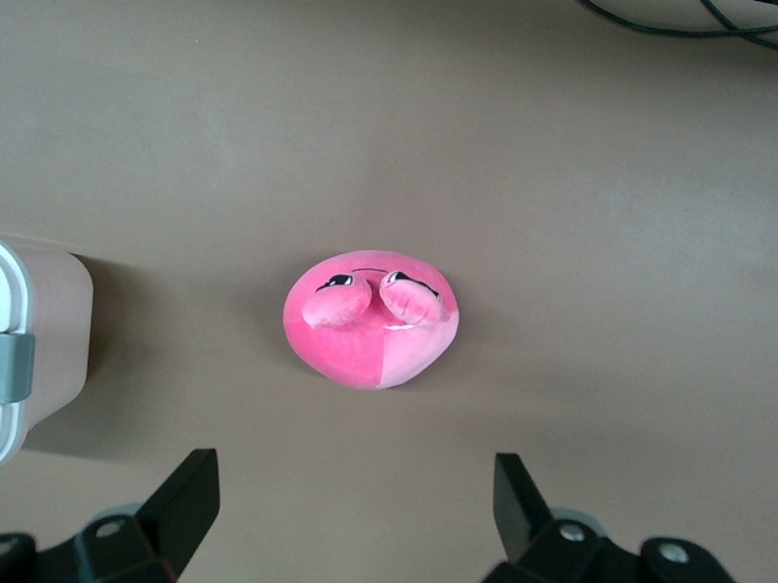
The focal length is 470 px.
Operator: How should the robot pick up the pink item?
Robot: It looks soft, so close the fingers gently around its sides and squeeze just enough to hold it.
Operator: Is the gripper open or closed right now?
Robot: The gripper is open, with a wide gap between its two fingers.
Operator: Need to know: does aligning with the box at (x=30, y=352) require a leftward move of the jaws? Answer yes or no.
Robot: Yes.
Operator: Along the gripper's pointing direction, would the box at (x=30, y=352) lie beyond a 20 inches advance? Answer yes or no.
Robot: No.
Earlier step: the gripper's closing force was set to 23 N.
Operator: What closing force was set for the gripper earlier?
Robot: The closing force was set to 23 N.
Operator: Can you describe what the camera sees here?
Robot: A round pink plush item with a drawn-on face sits on a plain greyish-beige surface. Part of a pale container with a grey-blue clip shows at the left edge, and dark cables cross the top right corner. Two black gripper fingers reach in from the bottom.
